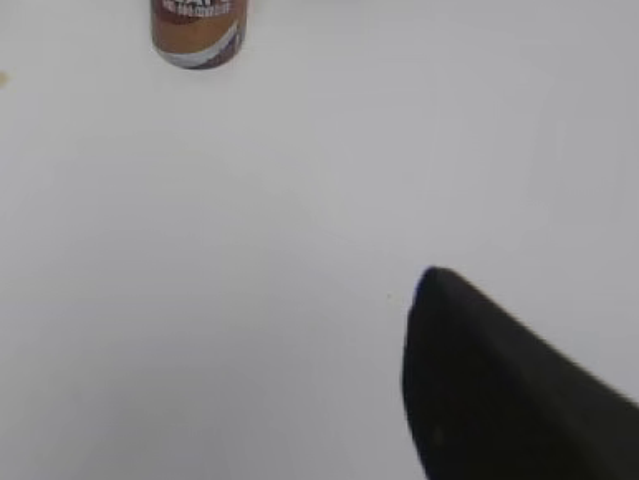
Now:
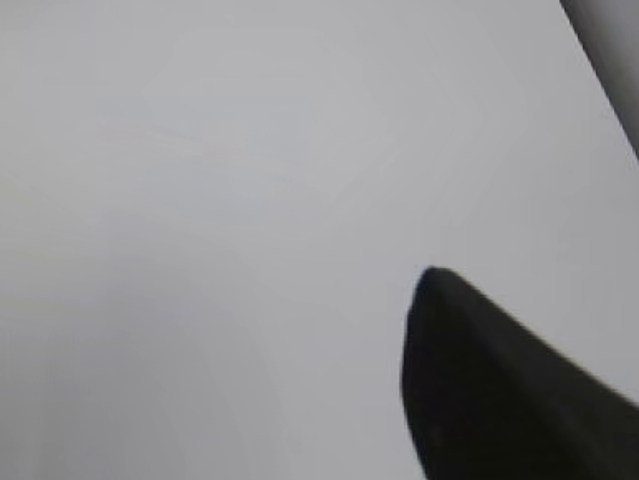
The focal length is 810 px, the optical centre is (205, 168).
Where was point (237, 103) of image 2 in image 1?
[503, 173]
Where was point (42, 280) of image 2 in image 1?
[257, 280]
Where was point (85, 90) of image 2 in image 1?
[352, 113]
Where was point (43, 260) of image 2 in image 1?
[264, 262]
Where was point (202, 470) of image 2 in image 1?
out of view
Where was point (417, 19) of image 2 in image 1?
out of view
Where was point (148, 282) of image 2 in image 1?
[357, 319]
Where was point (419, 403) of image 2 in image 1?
on the gripper
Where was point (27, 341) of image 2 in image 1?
[227, 332]
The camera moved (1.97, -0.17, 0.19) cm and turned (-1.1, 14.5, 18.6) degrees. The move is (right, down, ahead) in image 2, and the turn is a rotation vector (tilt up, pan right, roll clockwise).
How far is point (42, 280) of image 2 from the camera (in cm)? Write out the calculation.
In image 1: (257, 280)
Lens distortion: small
With the camera's turn undone = (257, 280) rotated by (1.1, -14.5, -18.6) degrees = (85, 276)
Disparity in x = 85 − 42 = 43 px
Pixels from centre = 85 − 205 = -120 px
Depth = (focal length × move right − pixels from centre × move ahead) ÷ disparity = (810 × 1.97 − (-120) × 0.19) ÷ 43 = (1595.7 − (-22.8)) ÷ 43 = 1618.5 ÷ 43 = 37.6 cm
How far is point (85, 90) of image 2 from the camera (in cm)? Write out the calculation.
In image 1: (352, 113)
Lens distortion: small
With the camera's turn undone = (352, 113) rotated by (1.1, -14.5, -18.6) degrees = (121, 87)
Disparity in x = 121 − 85 = 36 px
Pixels from centre = 121 − 205 = -84 px
Depth = (focal length × move right − pixels from centre × move ahead) ÷ disparity = (810 × 1.97 − (-84) × 0.19) ÷ 36 = (1595.7 − (-15.96)) ÷ 36 = 1611.66 ÷ 36 = 44.8 cm
